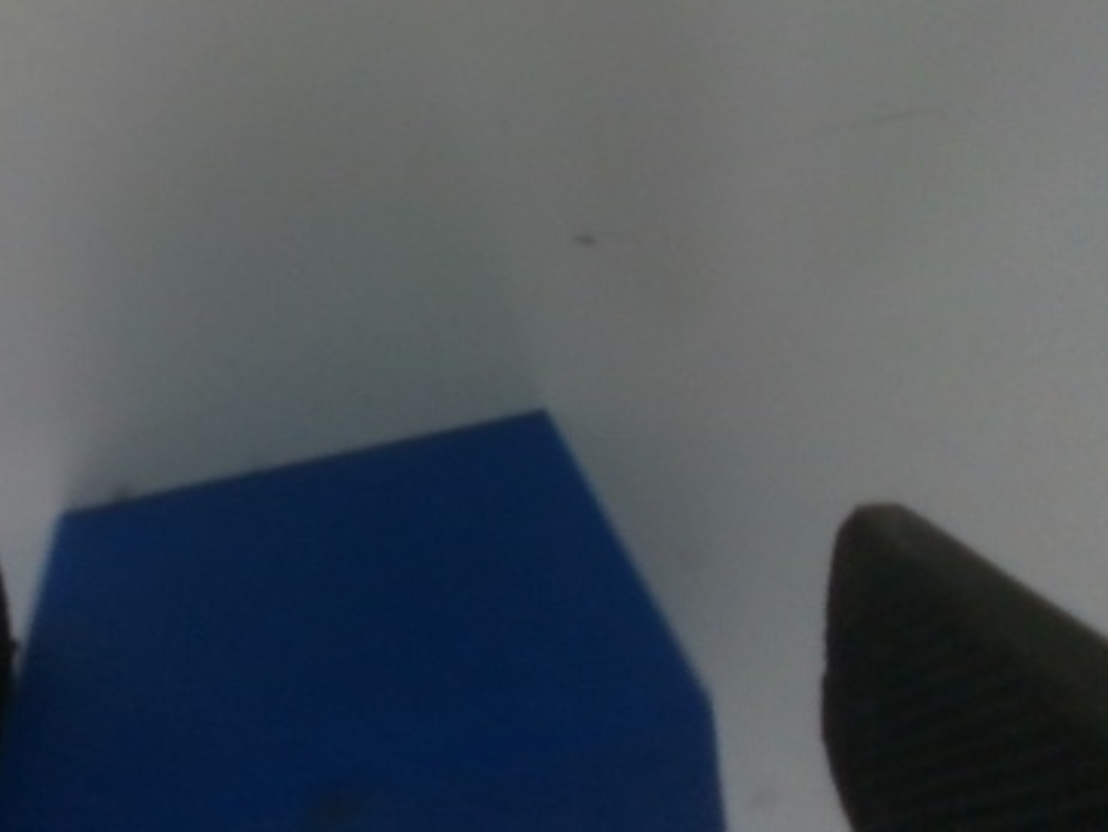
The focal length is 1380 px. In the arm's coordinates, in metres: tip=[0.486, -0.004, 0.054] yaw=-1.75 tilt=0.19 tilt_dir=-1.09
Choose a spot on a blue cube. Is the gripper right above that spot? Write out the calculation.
Blue cube: pixel (338, 631)
Going straight down, the gripper lands at: (431, 641)
Gap right in the picture: about -0.007 m
Gap up in the picture: about 0.001 m
Picture right, in the arm's axes = (cos(yaw), sin(yaw)) = (cos(-1.75), sin(-1.75)) = (-0.178, -0.984)
Picture up, in the arm's axes = (-sin(yaw), cos(yaw)) = (0.984, -0.178)
Move = gap right * picture right + gap up * picture up = -0.007 * (-0.178, -0.984) + 0.001 * (0.984, -0.178) = (0.002, 0.007) m
Target = tip + move = (0.486, -0.004) + (0.002, 0.007) = (0.488, 0.003) m
Distance to move = sqrt(0.002^2 + 0.007^2) = 0.007 m
Lined up (within 0.02 m)? 0.007 < 0.02, so yes
